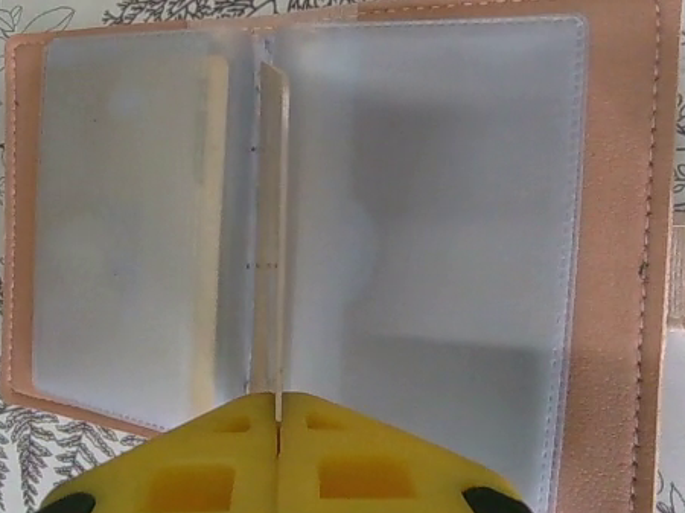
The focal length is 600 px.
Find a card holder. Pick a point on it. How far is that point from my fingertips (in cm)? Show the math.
Where the fingertips would meet: pixel (278, 426), depth ≈ 9.3 cm
Card holder: pixel (393, 209), depth ≈ 12.1 cm
Forward = object depth − fingertip depth = 12.1 − 9.3 = 2.8 cm
Right of the fingertips ≈ 2.4 cm
Down from the fingertips ≈ -3.4 cm
Distance = √(forward² + right² + down²) = √(2.8² + 2.4² + (-3.4)²) = 5.0 cm
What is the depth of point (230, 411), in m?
0.08
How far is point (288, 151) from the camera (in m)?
0.13
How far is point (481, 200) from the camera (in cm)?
11.3
